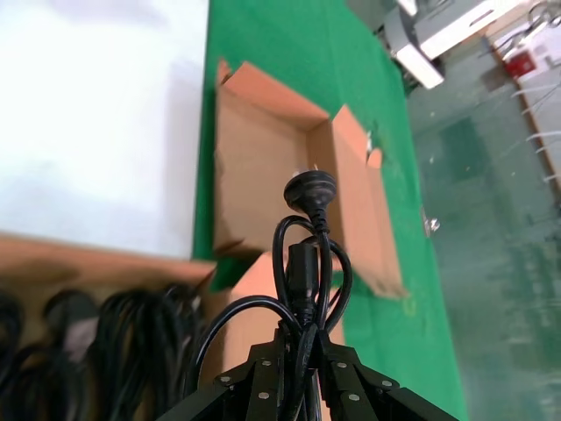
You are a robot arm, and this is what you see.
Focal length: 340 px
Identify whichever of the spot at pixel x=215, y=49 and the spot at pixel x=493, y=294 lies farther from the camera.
the spot at pixel x=493, y=294
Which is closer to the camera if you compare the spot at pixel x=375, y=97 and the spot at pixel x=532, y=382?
the spot at pixel x=375, y=97
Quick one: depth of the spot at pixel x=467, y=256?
318.7 cm
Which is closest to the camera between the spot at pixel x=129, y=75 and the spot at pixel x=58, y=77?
the spot at pixel x=58, y=77
